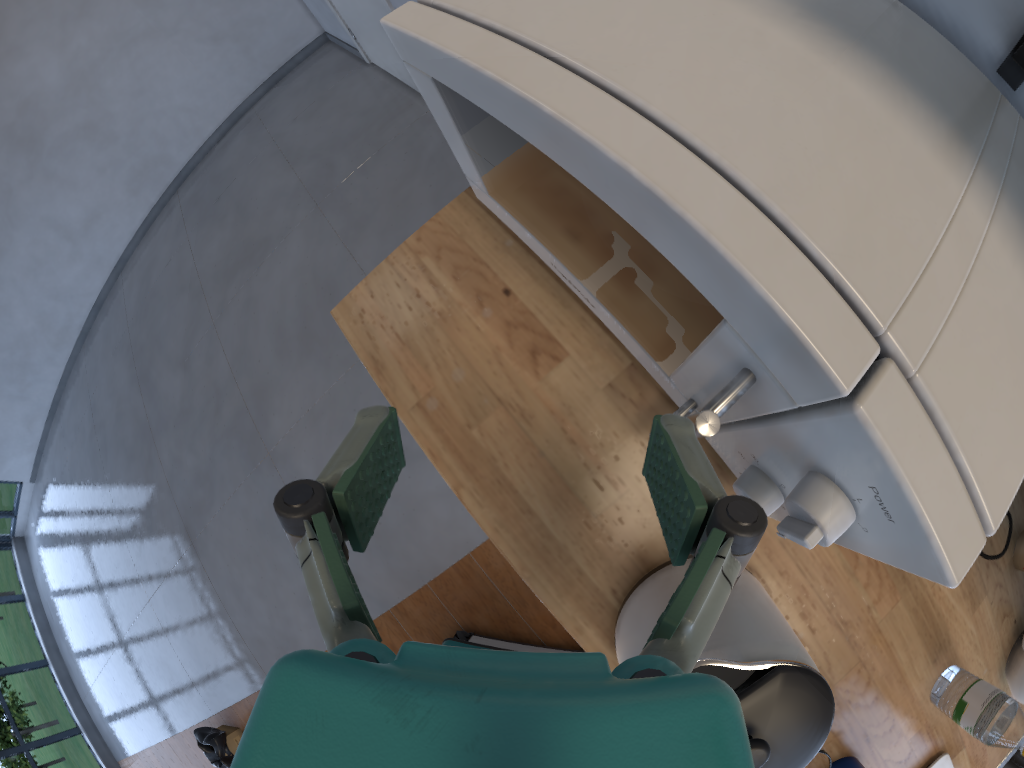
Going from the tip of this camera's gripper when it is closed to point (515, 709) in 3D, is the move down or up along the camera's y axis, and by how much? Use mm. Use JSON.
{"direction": "down", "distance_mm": 20}

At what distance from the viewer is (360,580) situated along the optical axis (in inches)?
53.83

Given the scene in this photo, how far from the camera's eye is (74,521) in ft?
6.410

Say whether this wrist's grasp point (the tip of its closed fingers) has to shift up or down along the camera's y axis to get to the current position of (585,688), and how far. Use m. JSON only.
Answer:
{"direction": "down", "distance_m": 0.020}

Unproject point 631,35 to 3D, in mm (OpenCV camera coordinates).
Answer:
(61, -178, 155)

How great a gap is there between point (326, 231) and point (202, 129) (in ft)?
5.419

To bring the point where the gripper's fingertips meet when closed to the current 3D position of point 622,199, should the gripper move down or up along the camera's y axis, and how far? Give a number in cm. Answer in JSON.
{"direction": "up", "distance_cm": 10.4}

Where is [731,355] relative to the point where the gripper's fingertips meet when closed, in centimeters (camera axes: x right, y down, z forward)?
(10.6, -3.6, 5.4)

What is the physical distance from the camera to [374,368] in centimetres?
45.5

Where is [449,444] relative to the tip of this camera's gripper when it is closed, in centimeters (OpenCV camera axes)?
(-6.8, 4.1, 28.9)

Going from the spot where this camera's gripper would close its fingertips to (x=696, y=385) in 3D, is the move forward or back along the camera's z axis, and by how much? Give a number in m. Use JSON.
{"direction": "forward", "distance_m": 0.140}

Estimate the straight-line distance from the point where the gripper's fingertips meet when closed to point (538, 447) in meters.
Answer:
0.274

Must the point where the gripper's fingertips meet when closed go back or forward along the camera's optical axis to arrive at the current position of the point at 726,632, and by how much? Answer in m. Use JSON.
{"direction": "forward", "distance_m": 0.072}

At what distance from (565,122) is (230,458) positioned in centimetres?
197.9

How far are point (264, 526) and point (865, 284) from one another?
192.5cm

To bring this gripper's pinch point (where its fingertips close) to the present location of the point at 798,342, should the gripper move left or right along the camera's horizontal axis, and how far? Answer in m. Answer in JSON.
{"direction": "right", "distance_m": 0.100}

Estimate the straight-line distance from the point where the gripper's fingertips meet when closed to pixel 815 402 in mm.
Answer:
122

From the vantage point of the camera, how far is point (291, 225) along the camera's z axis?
5.561 feet

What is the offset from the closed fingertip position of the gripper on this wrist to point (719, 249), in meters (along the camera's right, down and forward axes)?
(0.073, -0.071, 0.000)

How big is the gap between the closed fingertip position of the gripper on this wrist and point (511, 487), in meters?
0.281
